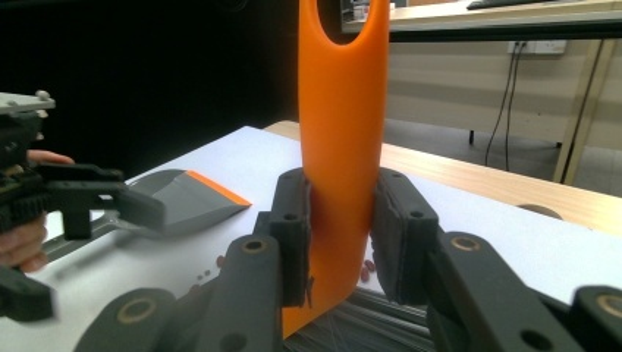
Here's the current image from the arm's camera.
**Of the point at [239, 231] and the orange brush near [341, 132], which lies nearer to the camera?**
The orange brush near [341, 132].

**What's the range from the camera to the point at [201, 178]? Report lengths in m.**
About 0.510 metres.

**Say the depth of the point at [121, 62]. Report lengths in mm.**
About 706 millimetres.

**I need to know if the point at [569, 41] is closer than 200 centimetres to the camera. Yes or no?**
Yes.

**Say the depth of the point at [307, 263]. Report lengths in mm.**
About 78 millimetres.

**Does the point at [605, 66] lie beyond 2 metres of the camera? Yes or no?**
No.

